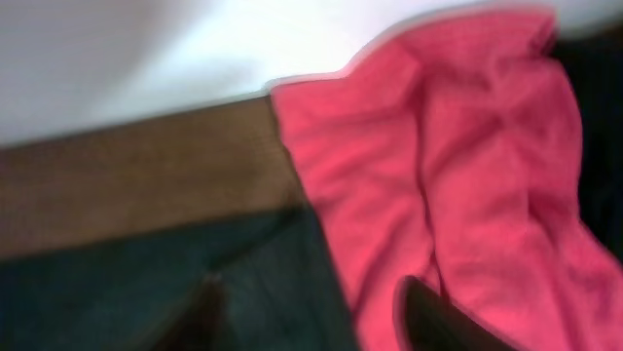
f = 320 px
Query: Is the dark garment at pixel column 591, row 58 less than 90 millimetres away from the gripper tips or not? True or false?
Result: false
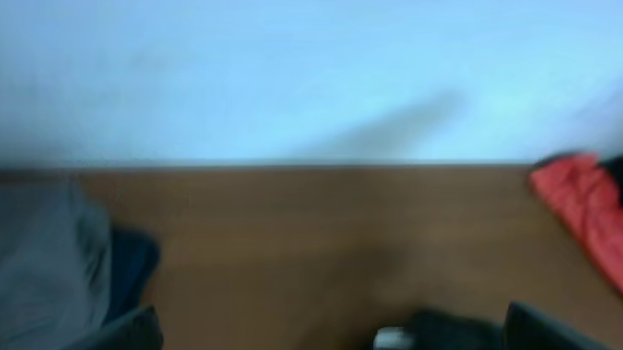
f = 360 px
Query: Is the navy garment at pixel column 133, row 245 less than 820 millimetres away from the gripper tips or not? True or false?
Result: true
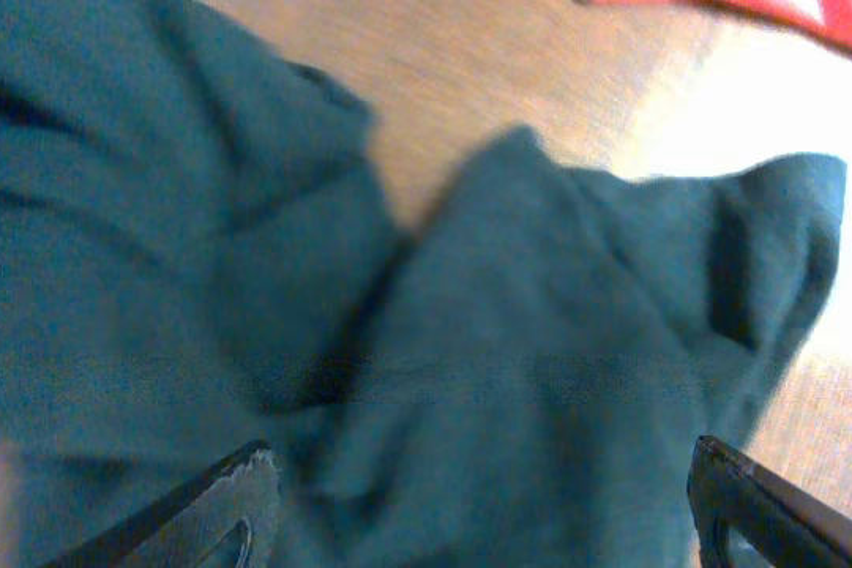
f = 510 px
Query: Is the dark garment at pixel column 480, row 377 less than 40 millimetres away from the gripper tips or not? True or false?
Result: false
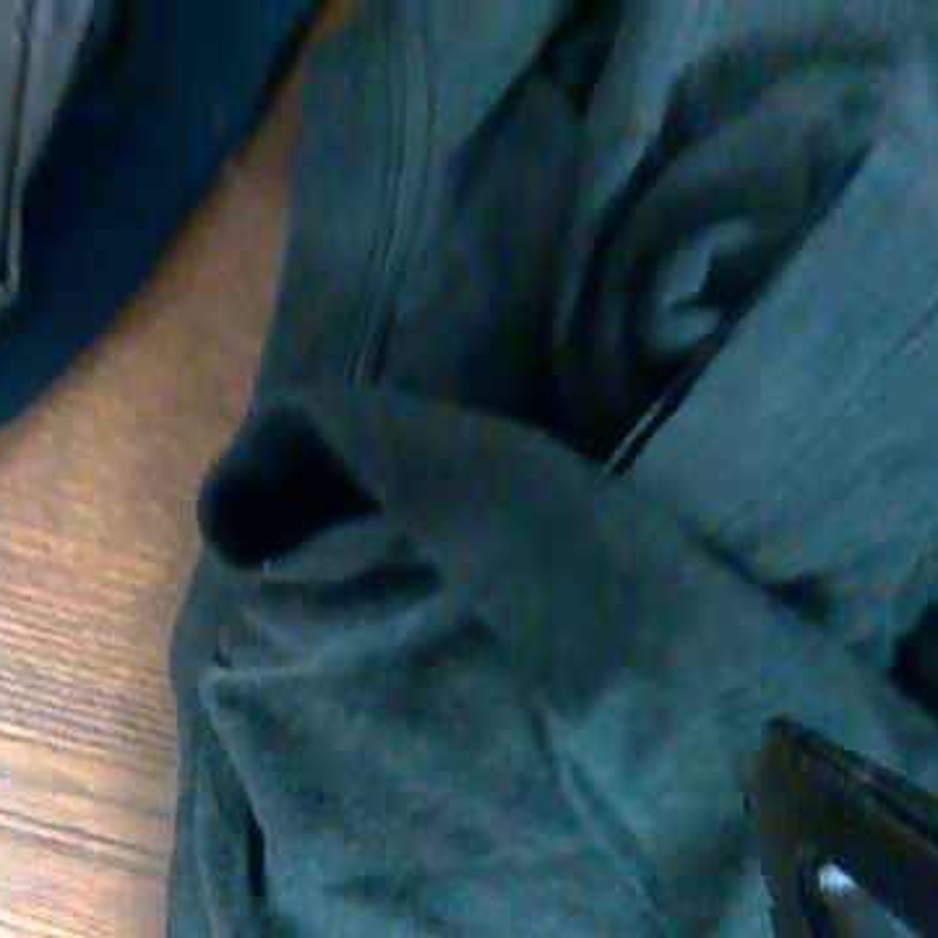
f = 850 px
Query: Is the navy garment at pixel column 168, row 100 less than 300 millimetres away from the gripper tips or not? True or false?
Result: true
